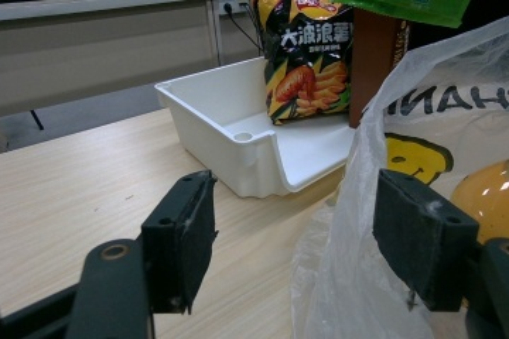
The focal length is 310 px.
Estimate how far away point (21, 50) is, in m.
1.173
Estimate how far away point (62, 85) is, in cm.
130.0
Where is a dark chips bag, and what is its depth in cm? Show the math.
Location: (306, 24)
Edge pixels: (267, 62), (349, 62)
Size in pixels = 349 − 267 = 82 px
Real size ≈ 10.6 cm
Depth = focal length × real size ÷ size in pixels = 310 × 10.6 ÷ 82 = 40.1 cm
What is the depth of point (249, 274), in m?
0.241
